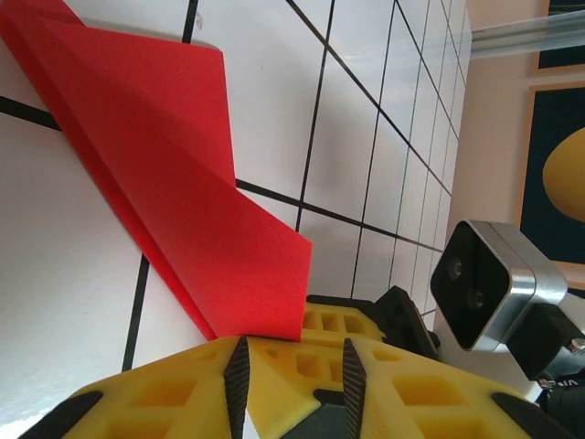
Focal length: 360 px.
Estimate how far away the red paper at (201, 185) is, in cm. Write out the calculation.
Actual size ≈ 12.5 cm
Edges: (102, 30), (298, 337)
Size in pixels = sqrt((298 - 102)^2 + (337 - 30)^2) = 364 px
Distance from the camera = focal length * actual size / size in pixels = 360 * 12.5 / 364 = 12.4 cm
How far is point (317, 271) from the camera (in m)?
0.24
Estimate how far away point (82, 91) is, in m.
0.10
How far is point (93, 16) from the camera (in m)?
0.11
